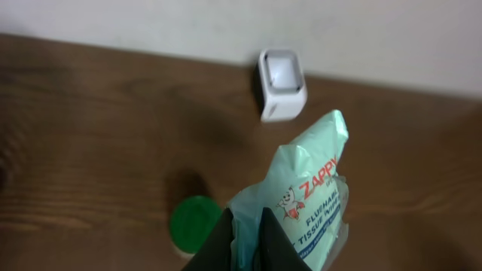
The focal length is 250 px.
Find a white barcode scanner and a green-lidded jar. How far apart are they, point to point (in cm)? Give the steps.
White barcode scanner: at (280, 86), depth ≈ 48.5 cm
Green-lidded jar: at (196, 214), depth ≈ 30.0 cm
Difference in the image plane ≈ 23.4 cm
Depth difference = 48.5 − 30.0 = 18.5 cm
Total distance = √(difference in the image plane² + depth difference²) = √(23.4² + 18.5²) = 29.8 cm
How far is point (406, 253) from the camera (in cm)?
44.5
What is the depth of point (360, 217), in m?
0.457
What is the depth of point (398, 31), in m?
0.528
